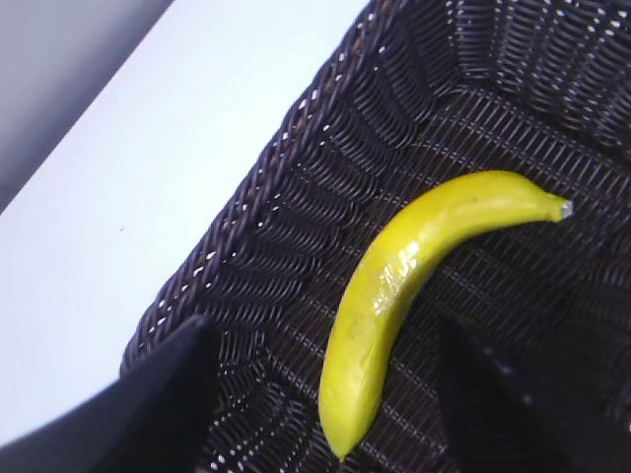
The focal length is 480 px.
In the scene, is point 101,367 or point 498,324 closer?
point 498,324

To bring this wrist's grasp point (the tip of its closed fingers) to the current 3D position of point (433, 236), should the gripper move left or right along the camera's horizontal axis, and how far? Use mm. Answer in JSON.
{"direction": "right", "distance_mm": 61}

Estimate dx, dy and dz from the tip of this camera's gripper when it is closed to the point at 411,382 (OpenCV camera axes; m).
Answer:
(0.054, 0.065, 0.174)

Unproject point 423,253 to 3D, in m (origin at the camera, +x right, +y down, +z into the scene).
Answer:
(0.058, 0.017, 0.266)

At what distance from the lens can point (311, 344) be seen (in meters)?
0.320

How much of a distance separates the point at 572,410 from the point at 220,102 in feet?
1.099

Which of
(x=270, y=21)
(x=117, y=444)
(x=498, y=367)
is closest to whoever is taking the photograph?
(x=117, y=444)

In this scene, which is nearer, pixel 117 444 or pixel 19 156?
pixel 117 444

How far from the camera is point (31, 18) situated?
1.218 feet

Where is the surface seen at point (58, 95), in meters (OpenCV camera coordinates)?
(-0.217, -0.107, 0.408)

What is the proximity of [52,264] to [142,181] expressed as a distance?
0.102m

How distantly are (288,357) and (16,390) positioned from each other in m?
0.235

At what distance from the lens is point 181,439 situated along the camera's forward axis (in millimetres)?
95

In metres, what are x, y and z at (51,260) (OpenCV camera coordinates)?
(-0.215, 0.031, 0.394)

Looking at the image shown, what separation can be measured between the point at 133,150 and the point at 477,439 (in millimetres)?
354

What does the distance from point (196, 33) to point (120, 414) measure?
14.13 inches

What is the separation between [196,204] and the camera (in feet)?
1.197

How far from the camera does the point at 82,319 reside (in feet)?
1.250

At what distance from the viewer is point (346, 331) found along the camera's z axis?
270 millimetres

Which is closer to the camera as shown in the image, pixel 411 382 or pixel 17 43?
pixel 411 382

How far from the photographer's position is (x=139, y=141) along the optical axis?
1.258 feet

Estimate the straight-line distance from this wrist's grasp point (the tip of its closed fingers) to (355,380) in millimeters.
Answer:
152

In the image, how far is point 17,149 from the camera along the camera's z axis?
1.357 ft

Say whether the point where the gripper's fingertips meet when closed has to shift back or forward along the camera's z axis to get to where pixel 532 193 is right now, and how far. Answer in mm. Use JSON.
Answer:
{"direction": "forward", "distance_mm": 138}

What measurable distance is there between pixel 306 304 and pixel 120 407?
0.249 meters

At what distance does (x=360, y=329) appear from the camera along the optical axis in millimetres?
266

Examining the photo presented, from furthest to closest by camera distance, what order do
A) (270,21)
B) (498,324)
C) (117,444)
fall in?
(270,21)
(498,324)
(117,444)
